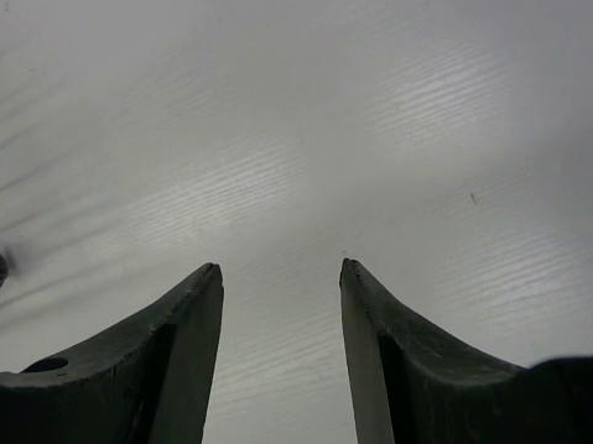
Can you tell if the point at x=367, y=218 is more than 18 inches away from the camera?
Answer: no
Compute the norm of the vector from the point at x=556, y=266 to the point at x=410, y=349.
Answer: 10.8 inches or so.
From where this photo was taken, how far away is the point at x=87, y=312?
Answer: Maybe 15.0 inches.
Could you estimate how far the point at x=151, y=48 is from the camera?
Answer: Looks like 13.5 inches.
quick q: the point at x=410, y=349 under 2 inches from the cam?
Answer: no
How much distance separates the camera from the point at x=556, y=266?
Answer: 12.3 inches from the camera.
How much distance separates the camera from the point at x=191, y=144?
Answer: Its depth is about 13.7 inches.
